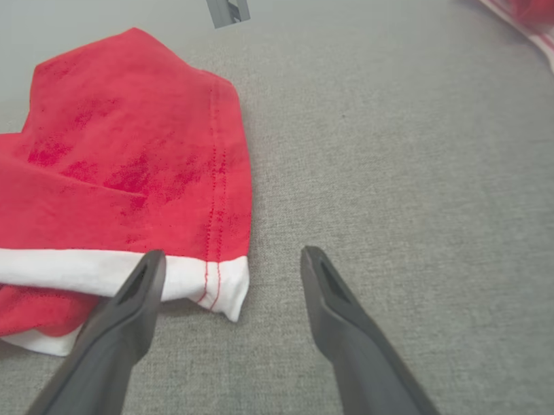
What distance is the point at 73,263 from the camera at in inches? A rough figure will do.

roughly 5 inches

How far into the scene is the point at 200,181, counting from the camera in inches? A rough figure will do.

roughly 6 inches

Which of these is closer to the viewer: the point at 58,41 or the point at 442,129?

the point at 442,129

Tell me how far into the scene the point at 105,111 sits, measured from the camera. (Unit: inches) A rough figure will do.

roughly 6 inches

